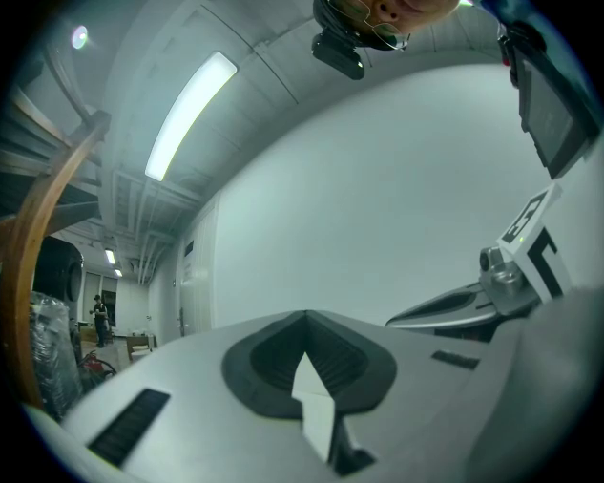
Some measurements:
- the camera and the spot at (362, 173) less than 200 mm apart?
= no
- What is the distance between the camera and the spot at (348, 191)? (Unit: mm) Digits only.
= 468
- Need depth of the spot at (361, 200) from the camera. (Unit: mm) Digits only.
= 437
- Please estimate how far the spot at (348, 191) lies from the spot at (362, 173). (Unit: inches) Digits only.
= 3.3
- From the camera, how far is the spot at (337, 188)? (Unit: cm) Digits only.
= 49.5
